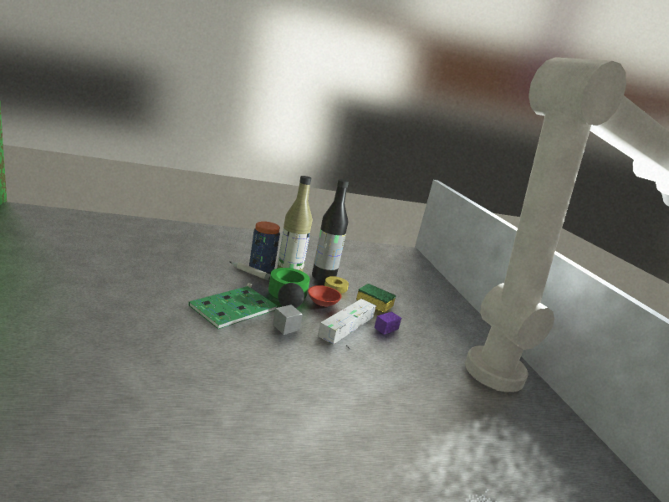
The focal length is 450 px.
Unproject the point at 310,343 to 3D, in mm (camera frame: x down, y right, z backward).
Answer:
(209, -54, -1022)

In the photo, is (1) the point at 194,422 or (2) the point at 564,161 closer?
(1) the point at 194,422

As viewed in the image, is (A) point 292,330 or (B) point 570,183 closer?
(B) point 570,183

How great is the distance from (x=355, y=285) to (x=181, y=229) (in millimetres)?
619

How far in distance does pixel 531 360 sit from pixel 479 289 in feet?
0.96

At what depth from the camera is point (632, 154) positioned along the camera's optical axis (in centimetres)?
92.7

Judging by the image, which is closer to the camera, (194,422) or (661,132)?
(194,422)

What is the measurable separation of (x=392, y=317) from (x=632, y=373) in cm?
51.1

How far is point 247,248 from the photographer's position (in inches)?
57.69

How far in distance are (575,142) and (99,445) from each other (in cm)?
92.0

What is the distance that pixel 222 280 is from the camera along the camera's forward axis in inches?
48.06

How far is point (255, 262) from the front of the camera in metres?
1.30

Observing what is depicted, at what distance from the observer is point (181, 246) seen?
1.38 meters

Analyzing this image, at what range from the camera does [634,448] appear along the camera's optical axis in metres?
0.83

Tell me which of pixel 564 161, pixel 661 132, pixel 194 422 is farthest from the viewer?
pixel 661 132

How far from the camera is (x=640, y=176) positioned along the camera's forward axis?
106.3cm

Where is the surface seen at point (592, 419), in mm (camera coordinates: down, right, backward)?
(347, 532, -929)

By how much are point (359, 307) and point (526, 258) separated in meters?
0.42

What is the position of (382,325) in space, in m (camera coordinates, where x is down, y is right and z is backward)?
(0.184, 0.120, -1.121)

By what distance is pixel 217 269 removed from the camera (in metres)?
1.28

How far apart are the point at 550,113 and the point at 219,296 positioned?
0.82 m

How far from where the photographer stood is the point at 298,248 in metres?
1.25

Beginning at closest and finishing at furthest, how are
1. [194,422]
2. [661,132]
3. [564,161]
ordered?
[194,422] < [564,161] < [661,132]
